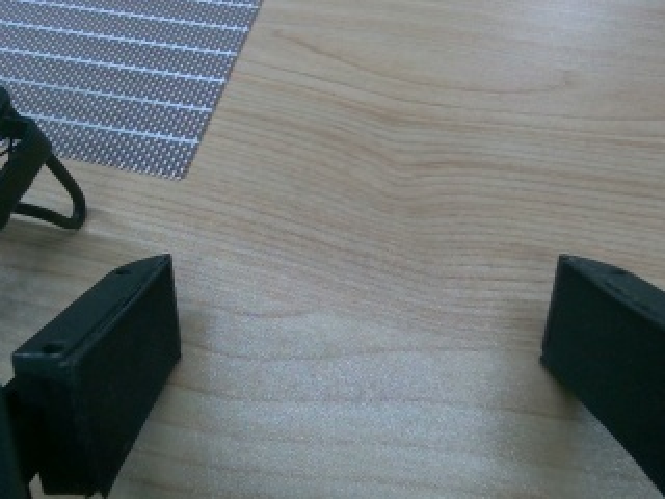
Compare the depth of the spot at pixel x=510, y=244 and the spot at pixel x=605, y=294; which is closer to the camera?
spot at pixel x=605, y=294

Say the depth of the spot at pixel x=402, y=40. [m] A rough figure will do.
0.15

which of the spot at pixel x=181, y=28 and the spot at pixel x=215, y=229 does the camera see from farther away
spot at pixel x=181, y=28

